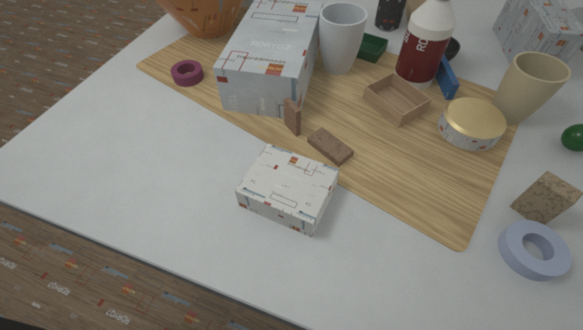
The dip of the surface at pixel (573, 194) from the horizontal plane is 0 deg.
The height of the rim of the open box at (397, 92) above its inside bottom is 0.026 m.
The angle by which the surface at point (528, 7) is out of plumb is 0 deg.
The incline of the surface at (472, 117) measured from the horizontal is 0 deg.
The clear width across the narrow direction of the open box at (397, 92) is 0.061 m.
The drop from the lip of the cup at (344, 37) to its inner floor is 0.094 m.
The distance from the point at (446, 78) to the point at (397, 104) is 0.094 m.
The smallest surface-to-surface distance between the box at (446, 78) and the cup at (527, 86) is 0.052 m.
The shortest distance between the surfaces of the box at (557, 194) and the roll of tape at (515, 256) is 0.008 m.
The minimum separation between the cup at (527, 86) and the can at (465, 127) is 0.013 m.
